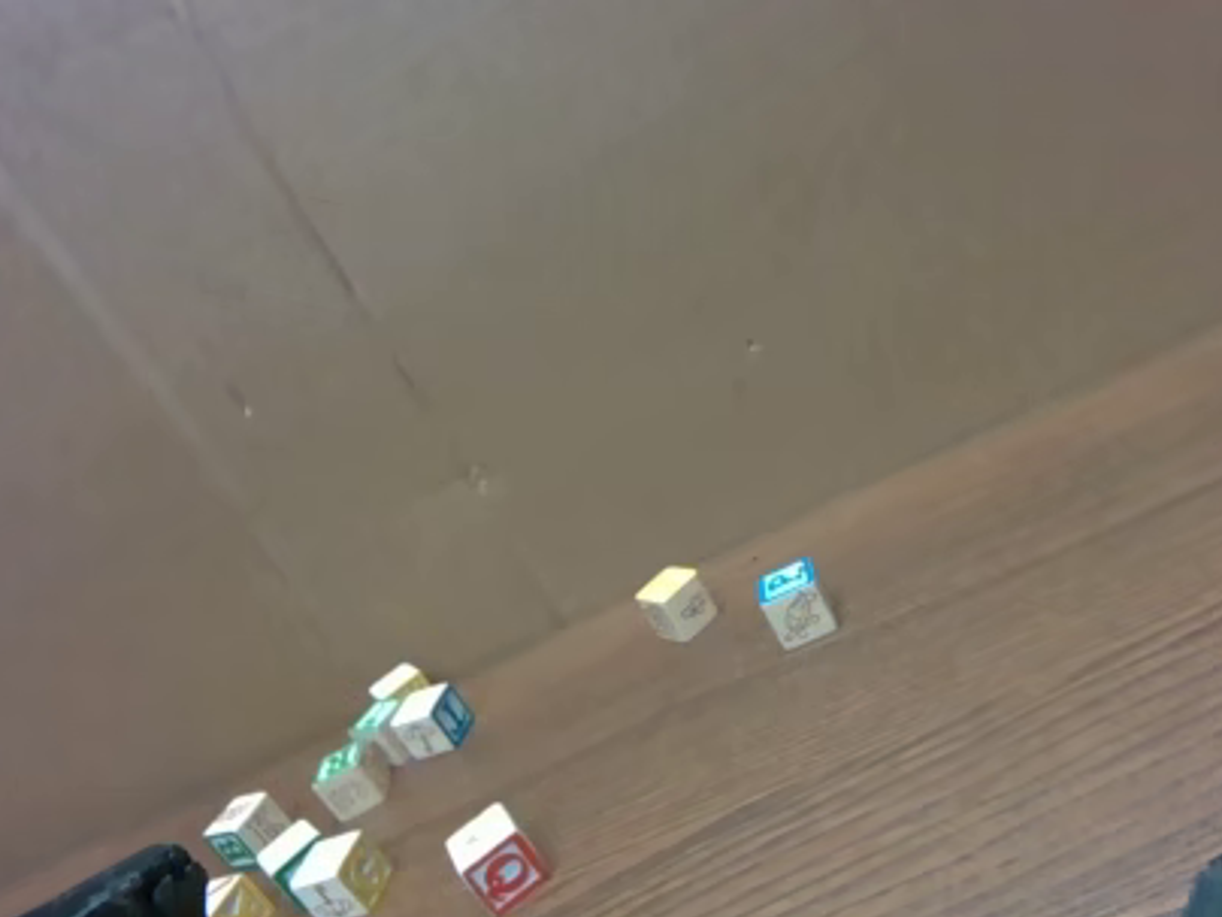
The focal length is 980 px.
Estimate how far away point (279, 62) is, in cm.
52.3
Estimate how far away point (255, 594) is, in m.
0.655
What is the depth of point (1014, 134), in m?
0.552
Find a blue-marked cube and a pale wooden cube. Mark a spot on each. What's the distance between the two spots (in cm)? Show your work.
Blue-marked cube: pixel (431, 727), depth ≈ 57.3 cm
Pale wooden cube: pixel (343, 876), depth ≈ 46.7 cm
Difference in the image plane ≈ 5.2 cm
Depth difference = 57.3 − 46.7 = 10.6 cm
Distance = √(difference in the image plane² + depth difference²) = √(5.2² + 10.6²) = 11.8 cm
